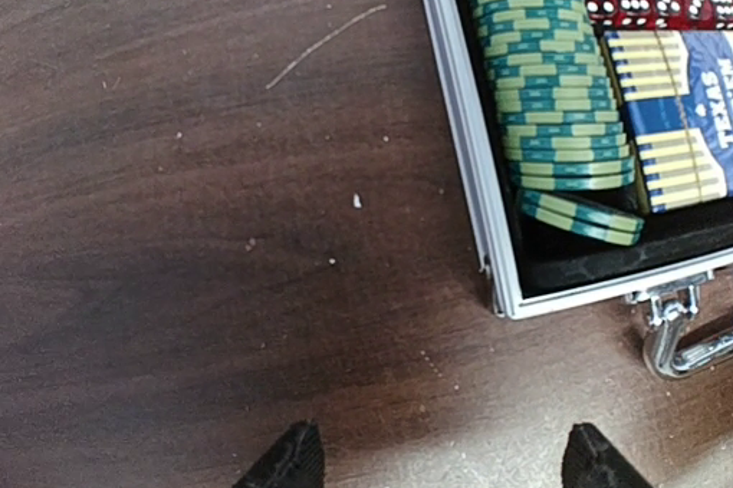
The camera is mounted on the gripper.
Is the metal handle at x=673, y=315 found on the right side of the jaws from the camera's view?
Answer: yes
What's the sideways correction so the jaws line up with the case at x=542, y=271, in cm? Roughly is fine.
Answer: It comes to 3 cm to the right.
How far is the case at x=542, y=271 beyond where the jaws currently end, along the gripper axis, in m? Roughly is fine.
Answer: 0.05 m from the fingertips.
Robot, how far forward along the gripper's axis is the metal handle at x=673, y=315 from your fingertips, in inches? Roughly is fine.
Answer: Roughly 2 in ahead of the tips.
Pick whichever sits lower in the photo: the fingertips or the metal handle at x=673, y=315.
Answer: In the photo, the fingertips appear lower than the metal handle at x=673, y=315.
